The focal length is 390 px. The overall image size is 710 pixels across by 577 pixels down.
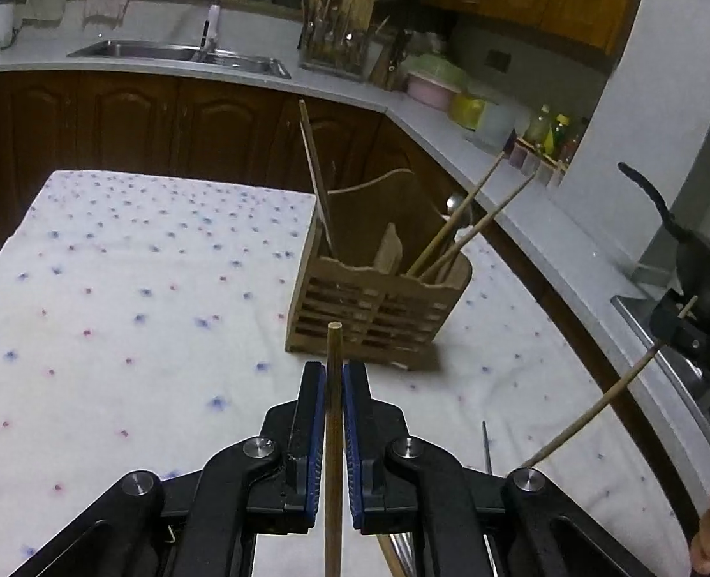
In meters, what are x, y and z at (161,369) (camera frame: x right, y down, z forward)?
(-0.168, 0.072, 0.311)

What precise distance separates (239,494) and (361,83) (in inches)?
69.58

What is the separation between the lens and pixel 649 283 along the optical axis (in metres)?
0.790

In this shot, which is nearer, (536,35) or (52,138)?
(52,138)

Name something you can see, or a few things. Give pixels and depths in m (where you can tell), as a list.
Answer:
- wooden holder [380, 300]: 0.348 m
- tabletop [105, 339]: 0.308 m
- chopstick [332, 466]

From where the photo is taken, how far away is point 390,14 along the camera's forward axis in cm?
161.5

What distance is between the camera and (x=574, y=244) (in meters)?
0.785

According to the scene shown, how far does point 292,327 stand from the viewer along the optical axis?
363mm

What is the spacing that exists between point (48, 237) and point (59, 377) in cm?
20.9

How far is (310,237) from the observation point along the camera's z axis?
323 mm

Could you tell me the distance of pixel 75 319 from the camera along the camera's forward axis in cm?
30.7

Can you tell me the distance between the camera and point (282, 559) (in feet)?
0.739

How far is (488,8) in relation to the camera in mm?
1119

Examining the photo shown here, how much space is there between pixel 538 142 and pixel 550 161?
21.6 centimetres

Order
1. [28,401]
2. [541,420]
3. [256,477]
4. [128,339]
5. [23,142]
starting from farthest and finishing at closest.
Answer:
[23,142]
[541,420]
[128,339]
[28,401]
[256,477]

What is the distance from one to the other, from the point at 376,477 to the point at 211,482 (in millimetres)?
32

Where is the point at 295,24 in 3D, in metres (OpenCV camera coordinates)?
(-0.241, -1.144, 1.422)

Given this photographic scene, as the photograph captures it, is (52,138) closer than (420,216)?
No
